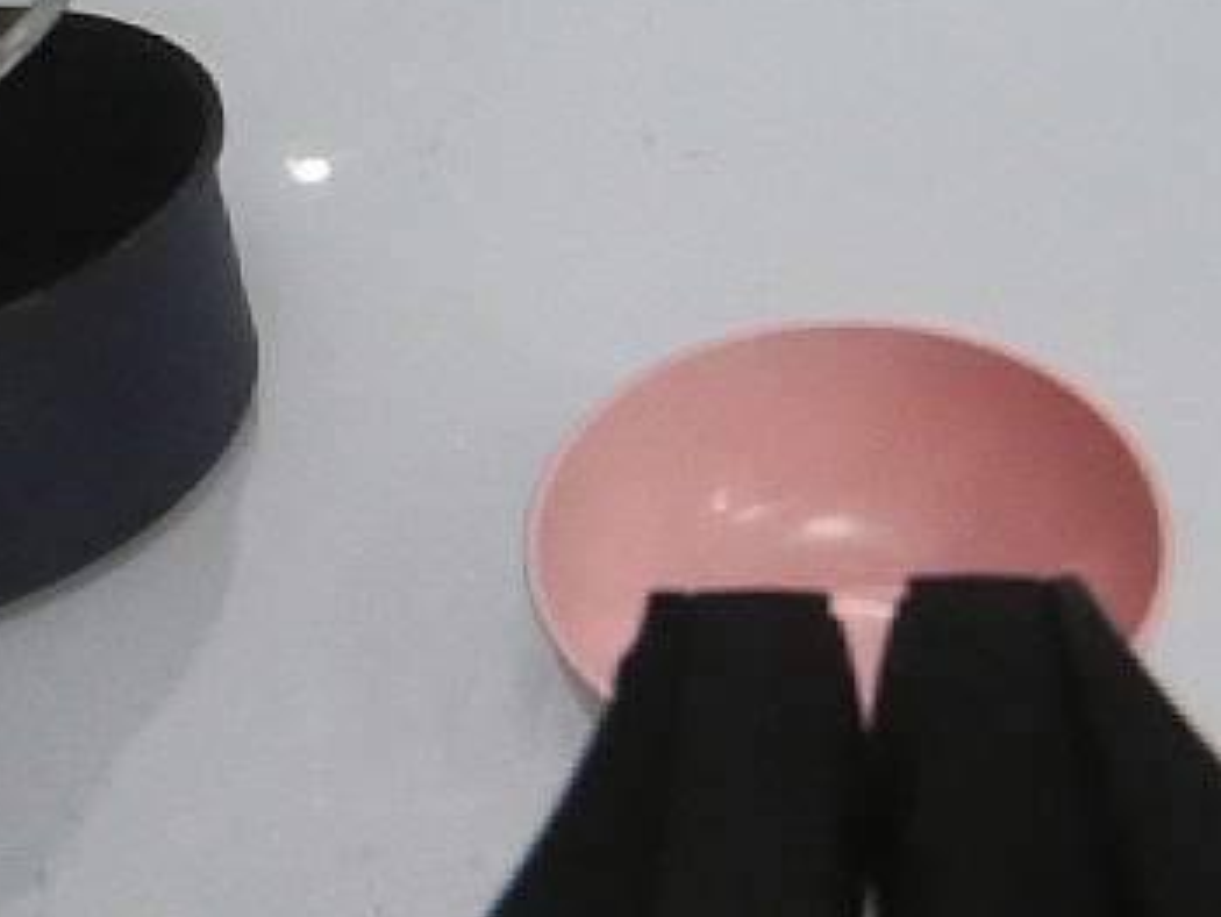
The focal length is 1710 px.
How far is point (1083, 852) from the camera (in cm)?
8.3
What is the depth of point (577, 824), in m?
0.09
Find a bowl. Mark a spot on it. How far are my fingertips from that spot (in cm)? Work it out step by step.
Where the fingertips would meet: pixel (871, 715), depth ~ 11.7 cm
Bowl: pixel (849, 458), depth ~ 40.4 cm
Forward = object depth - fingertip depth = 40.4 - 11.7 = 28.7 cm
Right of the fingertips ~ 0.2 cm
Down from the fingertips ~ 1.9 cm
Total distance = sqrt(forward**2 + right**2 + down**2) = sqrt(28.7**2 + 0.2**2 + 1.9**2) = 28.8 cm
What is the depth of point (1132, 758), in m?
0.09
